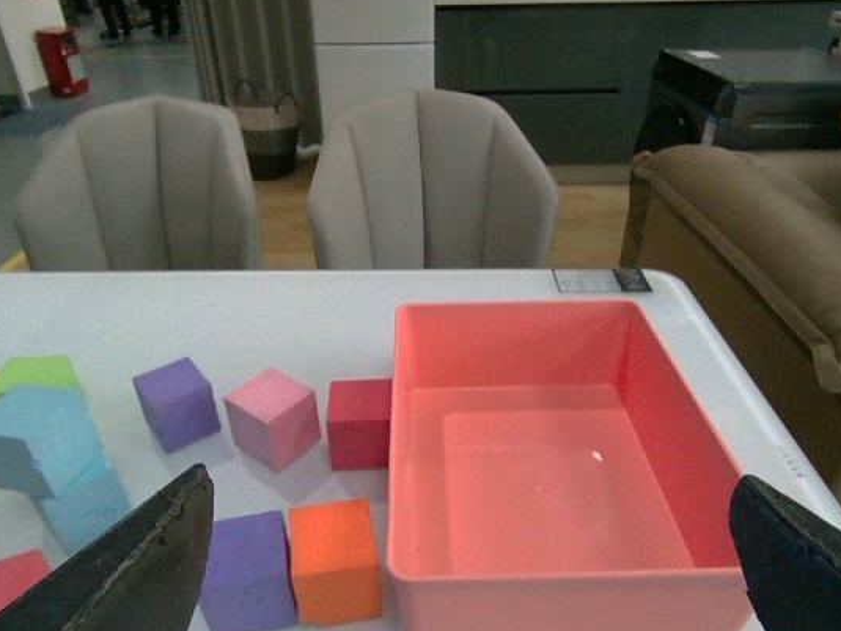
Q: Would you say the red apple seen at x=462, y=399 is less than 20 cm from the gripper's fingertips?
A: not visible
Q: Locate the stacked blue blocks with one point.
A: x=35, y=436
